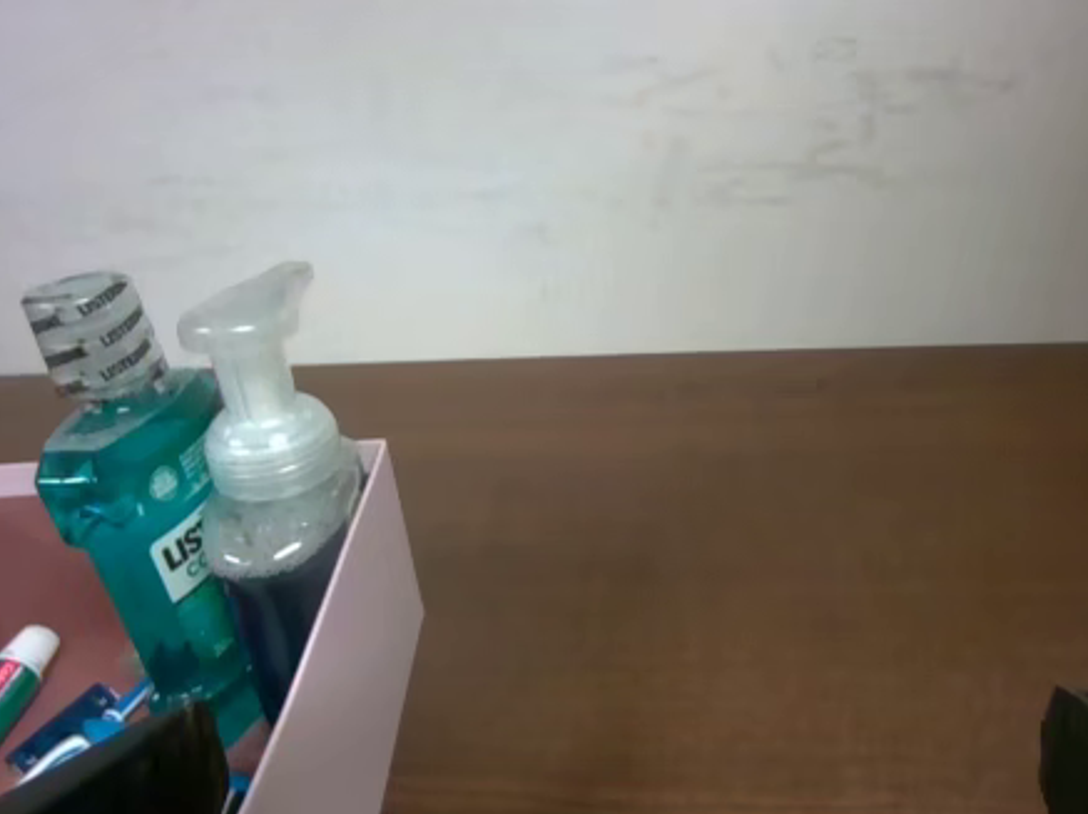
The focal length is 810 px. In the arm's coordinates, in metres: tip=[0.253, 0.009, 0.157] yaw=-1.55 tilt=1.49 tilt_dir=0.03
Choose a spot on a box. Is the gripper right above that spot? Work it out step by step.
Box: at (349, 705)
Where the gripper would land: below the image
Error right in the image ≈ -0.091 m
Error up in the image ≈ 0.119 m
Image right, in the arm's axes = (cos(yaw), sin(yaw)) = (cos(-1.55), sin(-1.55)) = (0.021, -1.000)
Image up, in the arm's axes = (-sin(yaw), cos(yaw)) = (1.000, 0.021)
Move = error right * image right + error up * image up = -0.091 * (0.021, -1.000) + 0.119 * (1.000, 0.021) = (0.117, 0.093) m
Goal = tip + move = (0.253, 0.009) + (0.117, 0.093) = (0.370, 0.102) m
Length of the move = sqrt(0.117^2 + 0.093^2) = 0.149 m
Lined up (within 0.02 m)? 0.149 >= 0.02, so no
